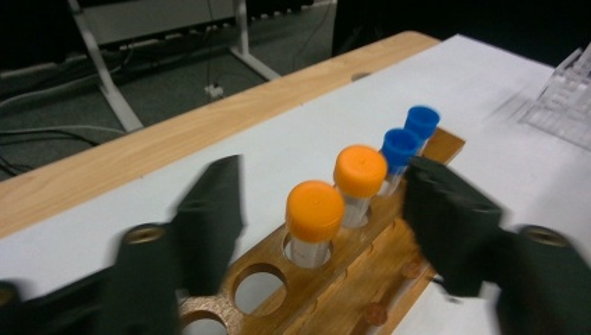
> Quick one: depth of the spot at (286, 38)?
It's 2056 mm away.
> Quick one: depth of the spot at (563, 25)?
It's 824 mm away.
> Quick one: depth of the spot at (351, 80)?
It's 469 mm away.
